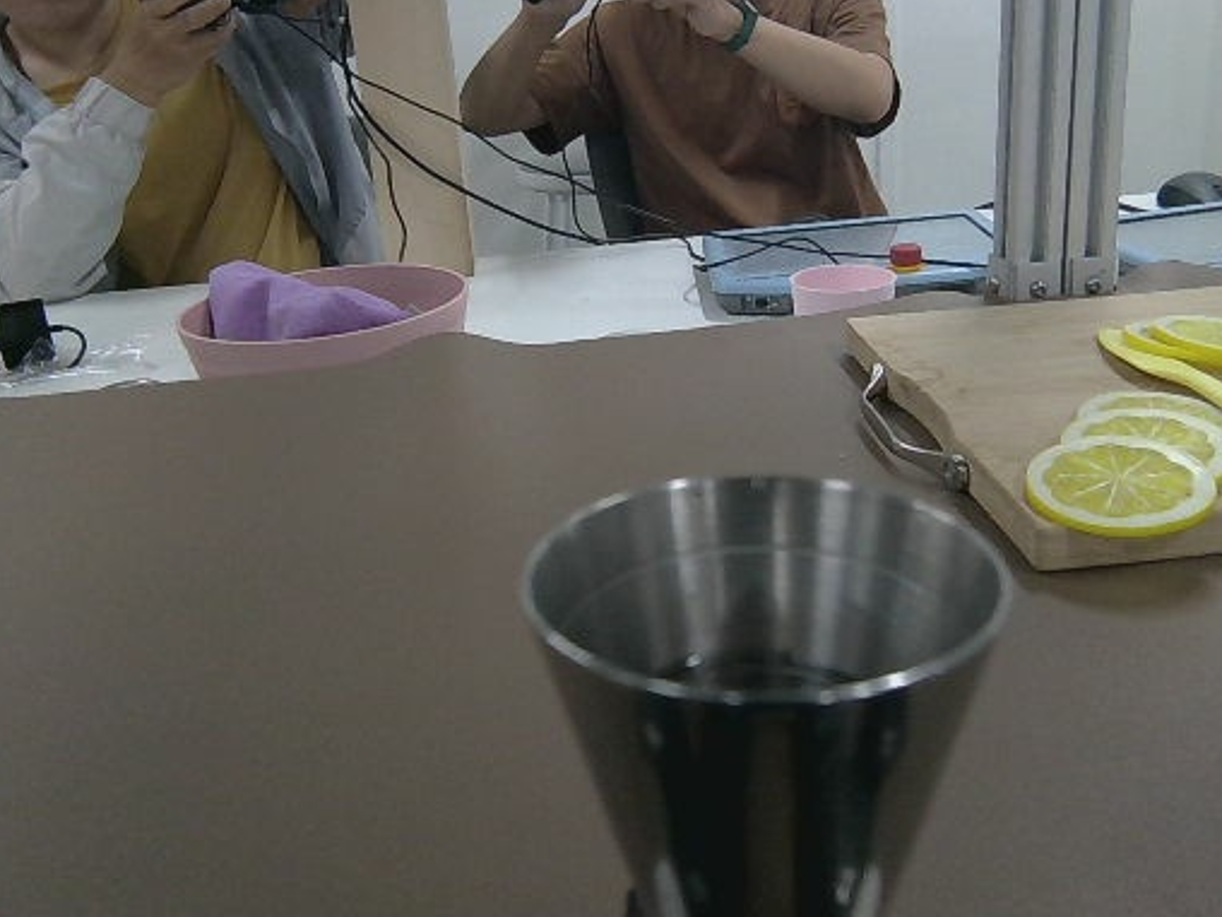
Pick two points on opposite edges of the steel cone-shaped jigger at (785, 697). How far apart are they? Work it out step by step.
Real size ≈ 5.7 cm
Edges: (564, 697), (968, 697)
Apparent size = 968 − 564 = 404 px
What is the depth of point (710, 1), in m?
1.25
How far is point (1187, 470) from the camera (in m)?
0.37
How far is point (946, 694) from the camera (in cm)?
15.1
